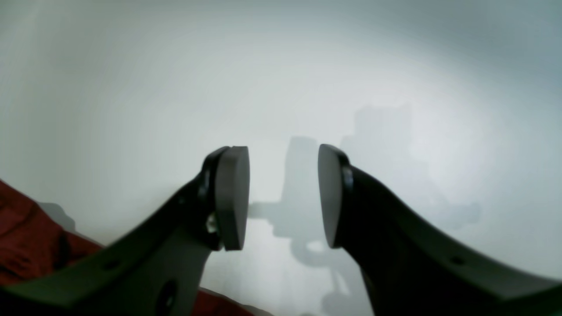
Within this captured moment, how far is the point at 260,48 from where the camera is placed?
23.7 cm

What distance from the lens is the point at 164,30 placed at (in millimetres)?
241

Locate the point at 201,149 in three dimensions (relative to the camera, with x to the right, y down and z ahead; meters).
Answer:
(-0.074, -0.008, 0.226)

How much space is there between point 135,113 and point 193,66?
0.237 ft

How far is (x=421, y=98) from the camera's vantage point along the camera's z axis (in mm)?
228

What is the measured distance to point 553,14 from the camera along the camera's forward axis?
232mm

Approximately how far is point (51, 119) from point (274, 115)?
22.4cm

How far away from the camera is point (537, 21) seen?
23.3cm

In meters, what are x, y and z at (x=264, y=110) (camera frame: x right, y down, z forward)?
(-0.015, -0.046, 0.231)

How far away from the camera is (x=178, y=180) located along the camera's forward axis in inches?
8.84

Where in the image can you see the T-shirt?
(27, 237)

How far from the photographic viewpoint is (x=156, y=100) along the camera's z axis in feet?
0.766

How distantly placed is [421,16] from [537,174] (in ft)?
0.593

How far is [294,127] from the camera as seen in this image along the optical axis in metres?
0.228

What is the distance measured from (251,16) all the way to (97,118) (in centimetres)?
18.3
